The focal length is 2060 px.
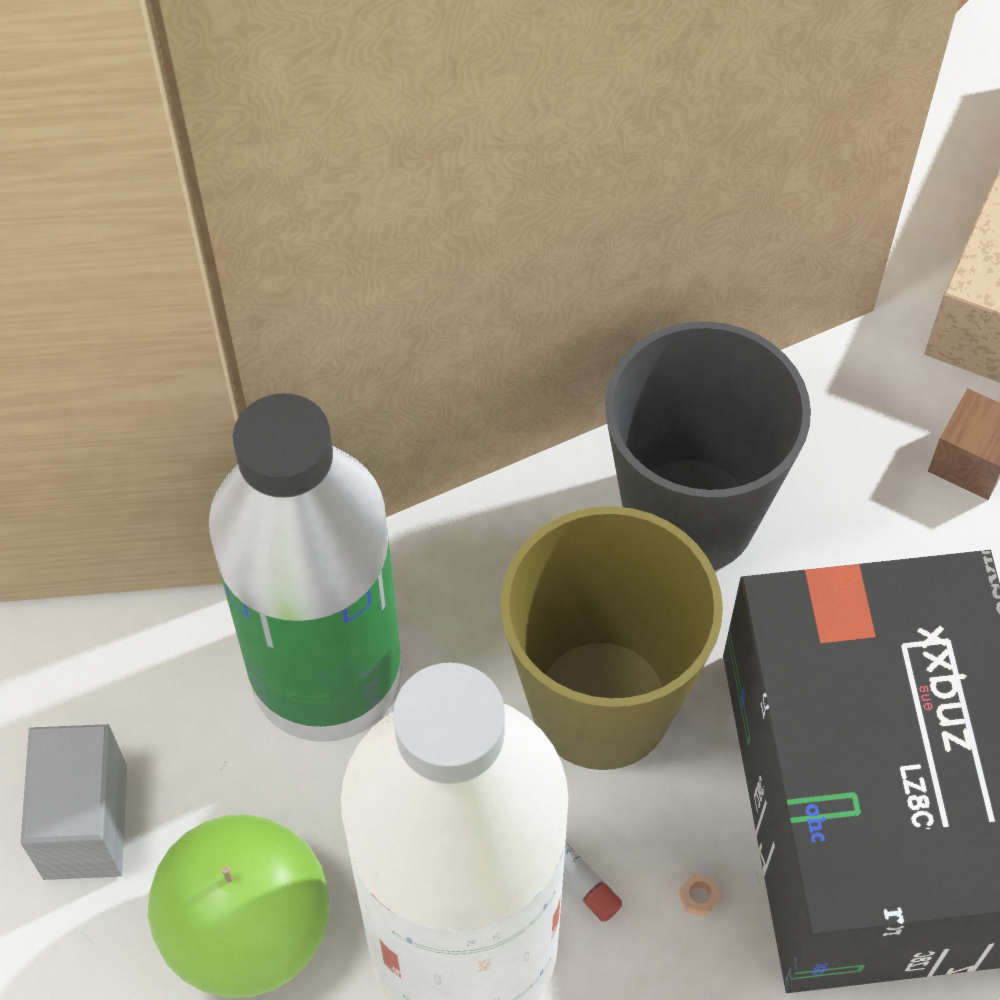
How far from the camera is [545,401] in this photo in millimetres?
802

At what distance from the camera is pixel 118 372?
0.666 meters

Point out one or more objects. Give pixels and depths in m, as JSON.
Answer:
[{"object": "box", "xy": [874, 764], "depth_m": 0.695}, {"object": "bottle", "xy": [307, 573], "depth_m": 0.661}]

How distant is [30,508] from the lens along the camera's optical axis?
738 mm

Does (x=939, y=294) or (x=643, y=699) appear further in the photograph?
(x=939, y=294)

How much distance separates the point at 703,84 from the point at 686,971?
1.016ft

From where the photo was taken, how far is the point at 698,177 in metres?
0.719

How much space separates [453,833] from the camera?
57.6cm

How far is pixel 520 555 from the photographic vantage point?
2.344ft

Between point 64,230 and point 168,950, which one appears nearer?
point 64,230

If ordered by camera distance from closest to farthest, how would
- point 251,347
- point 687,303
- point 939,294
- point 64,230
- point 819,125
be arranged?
point 64,230 < point 251,347 < point 819,125 < point 687,303 < point 939,294

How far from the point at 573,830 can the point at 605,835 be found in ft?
0.039

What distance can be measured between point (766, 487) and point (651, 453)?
87 millimetres

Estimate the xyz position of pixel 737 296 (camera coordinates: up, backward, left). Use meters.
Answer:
(0.079, -0.803, -0.093)

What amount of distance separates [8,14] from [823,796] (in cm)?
36.4

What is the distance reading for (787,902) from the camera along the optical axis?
2.312 feet

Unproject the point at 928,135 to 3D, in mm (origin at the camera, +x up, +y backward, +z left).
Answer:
(162, -912, -190)

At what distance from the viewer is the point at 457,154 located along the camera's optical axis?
2.113 ft
